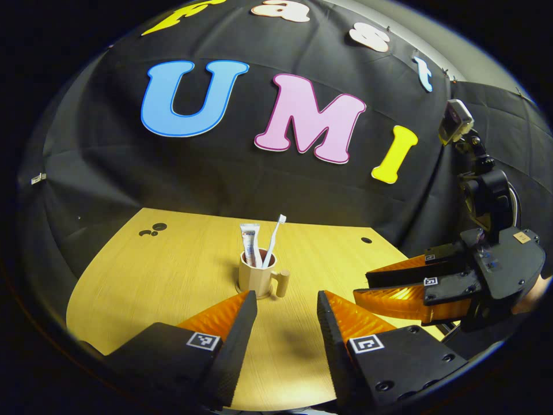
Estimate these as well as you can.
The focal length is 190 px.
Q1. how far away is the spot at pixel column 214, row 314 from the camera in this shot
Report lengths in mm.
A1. 100

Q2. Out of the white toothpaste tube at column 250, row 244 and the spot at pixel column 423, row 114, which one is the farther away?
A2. spot at pixel column 423, row 114

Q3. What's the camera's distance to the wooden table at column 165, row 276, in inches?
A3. 14.3

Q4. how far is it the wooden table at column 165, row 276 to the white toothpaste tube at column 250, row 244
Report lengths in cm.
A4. 24.1

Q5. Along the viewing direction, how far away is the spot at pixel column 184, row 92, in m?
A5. 0.413

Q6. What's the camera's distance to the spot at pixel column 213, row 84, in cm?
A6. 42.5

